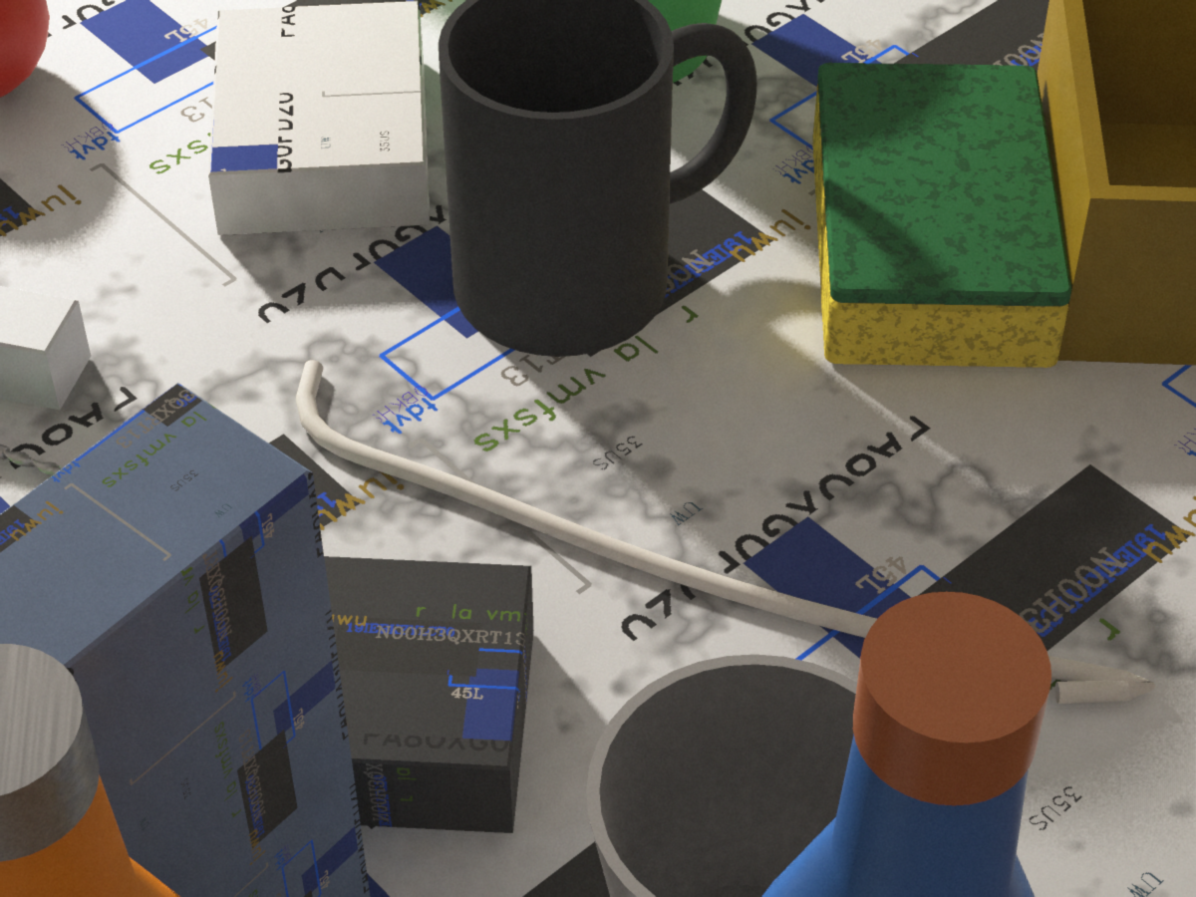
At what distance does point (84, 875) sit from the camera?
0.382m

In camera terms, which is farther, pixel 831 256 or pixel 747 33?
pixel 747 33

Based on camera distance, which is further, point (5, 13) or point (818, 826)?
point (5, 13)

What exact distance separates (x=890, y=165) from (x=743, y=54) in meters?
0.062

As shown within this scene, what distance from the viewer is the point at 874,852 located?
1.288ft

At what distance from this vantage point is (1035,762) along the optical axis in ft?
2.100

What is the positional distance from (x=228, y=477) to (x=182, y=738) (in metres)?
0.057

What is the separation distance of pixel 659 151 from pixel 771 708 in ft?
0.683

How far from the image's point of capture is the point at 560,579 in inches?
26.94

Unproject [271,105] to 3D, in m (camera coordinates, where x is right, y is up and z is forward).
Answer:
(-0.109, 0.115, 0.789)

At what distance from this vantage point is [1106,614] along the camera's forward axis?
26.58 inches

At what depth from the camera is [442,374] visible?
741 mm

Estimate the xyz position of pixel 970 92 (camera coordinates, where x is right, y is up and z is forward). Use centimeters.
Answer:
(12.4, 11.8, 78.3)

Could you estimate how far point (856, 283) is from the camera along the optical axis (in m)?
0.720

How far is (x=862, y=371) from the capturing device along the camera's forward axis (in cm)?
74.2

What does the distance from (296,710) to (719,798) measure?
119 millimetres

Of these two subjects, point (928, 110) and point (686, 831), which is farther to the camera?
point (928, 110)

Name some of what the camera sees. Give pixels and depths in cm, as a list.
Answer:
- sponge (937, 216): 74.1 cm
- mug (571, 177): 69.3 cm
